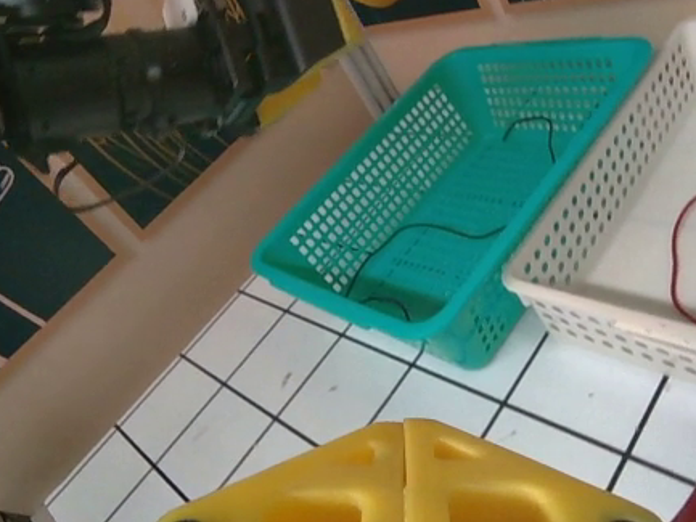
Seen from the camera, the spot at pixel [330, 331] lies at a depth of 648mm.
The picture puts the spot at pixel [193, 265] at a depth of 835mm.
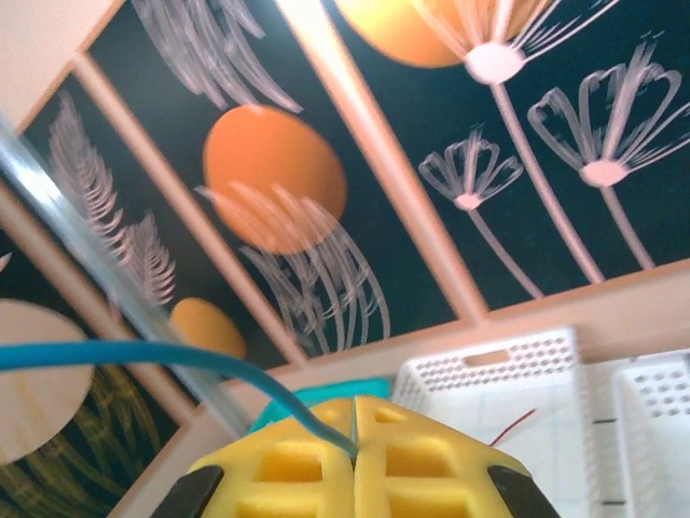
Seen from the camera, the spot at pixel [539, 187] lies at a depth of 496mm.
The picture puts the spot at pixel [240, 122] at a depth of 591mm.
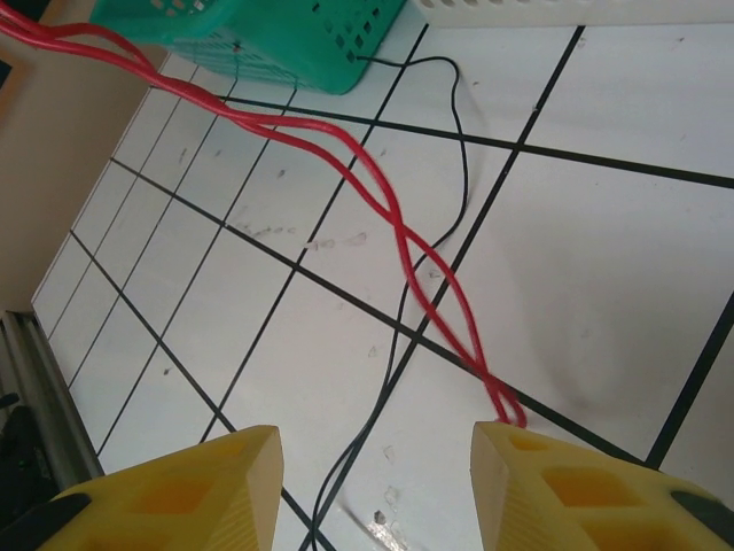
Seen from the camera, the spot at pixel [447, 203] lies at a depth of 223mm.
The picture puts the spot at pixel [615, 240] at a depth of 170mm.
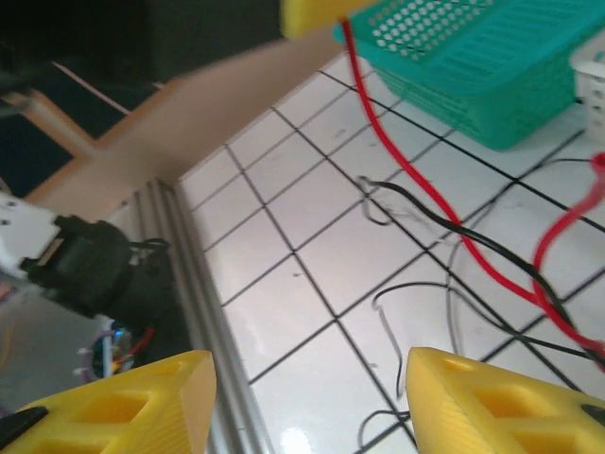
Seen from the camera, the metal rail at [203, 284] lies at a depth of 443mm.
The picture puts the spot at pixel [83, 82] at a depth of 563mm.
